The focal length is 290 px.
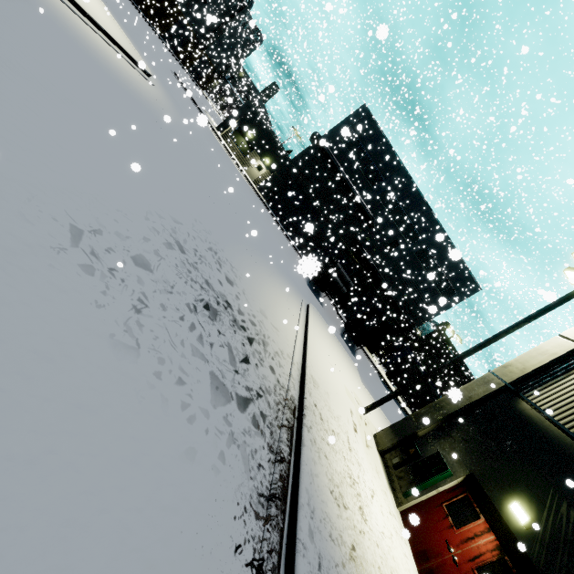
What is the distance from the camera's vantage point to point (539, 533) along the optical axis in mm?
6187

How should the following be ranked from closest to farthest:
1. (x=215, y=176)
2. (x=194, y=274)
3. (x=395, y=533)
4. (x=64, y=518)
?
(x=64, y=518), (x=194, y=274), (x=395, y=533), (x=215, y=176)

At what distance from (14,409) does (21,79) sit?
5.96 metres

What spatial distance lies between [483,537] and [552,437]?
3145 millimetres

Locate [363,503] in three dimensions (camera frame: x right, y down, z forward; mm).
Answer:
(1717, 4841, 6573)

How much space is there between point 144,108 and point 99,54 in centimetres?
200

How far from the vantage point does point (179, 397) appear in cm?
391

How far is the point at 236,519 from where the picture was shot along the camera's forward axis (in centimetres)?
355

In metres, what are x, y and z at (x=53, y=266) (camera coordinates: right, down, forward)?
(-2.71, -0.25, 3.39)

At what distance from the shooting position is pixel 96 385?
3.00 metres

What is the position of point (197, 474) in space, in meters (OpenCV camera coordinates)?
(-1.05, 2.20, 3.44)

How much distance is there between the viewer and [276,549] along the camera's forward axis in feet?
12.2

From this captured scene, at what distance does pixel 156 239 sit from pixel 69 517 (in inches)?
187

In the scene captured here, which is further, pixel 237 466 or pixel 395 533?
pixel 395 533

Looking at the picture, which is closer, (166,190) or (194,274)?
(194,274)

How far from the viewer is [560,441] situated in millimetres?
7432

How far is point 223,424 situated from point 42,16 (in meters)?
11.3

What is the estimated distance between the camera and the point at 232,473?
394 cm

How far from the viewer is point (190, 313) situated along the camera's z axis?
5416 millimetres

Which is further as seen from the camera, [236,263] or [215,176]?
[215,176]

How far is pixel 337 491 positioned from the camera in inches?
227

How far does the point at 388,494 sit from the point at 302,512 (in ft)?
19.1

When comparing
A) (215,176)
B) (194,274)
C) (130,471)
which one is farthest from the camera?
(215,176)
